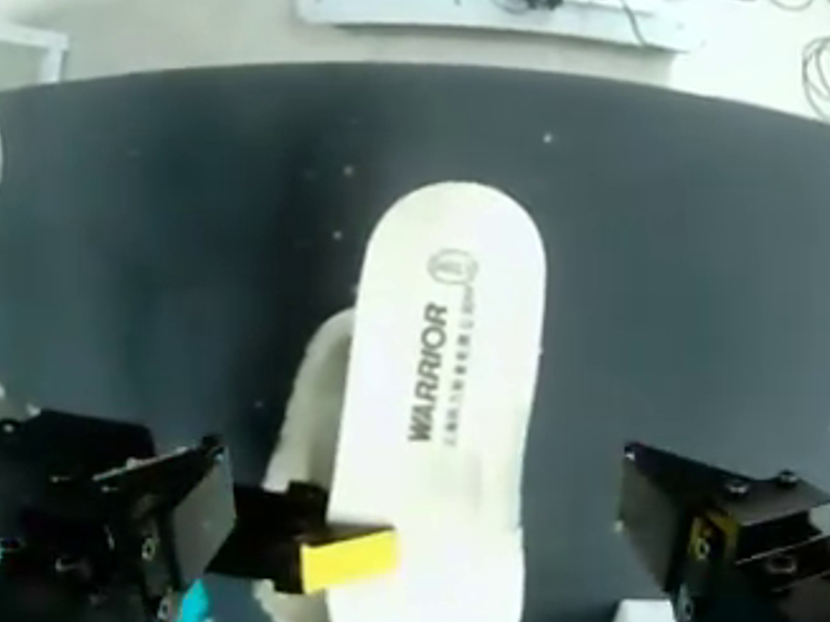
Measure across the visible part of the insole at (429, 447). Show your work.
Physical span ≈ 6.9 cm
Edge pixels: (336, 441), (523, 454)
Span in the image = √((523 − 336)² + (454 − 441)²) = 187 px
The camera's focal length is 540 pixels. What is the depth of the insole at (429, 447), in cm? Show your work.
Distance from the camera = focal length × physical span ÷ span in the image = 540 × 6.9 ÷ 187 = 19.9 cm
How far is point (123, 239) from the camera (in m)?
0.381
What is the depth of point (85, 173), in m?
0.380
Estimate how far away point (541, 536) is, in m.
0.354
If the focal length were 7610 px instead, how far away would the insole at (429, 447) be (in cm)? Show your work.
Distance from the camera = focal length × physical span ÷ span in the image = 7610 × 6.9 ÷ 187 = 280.8 cm
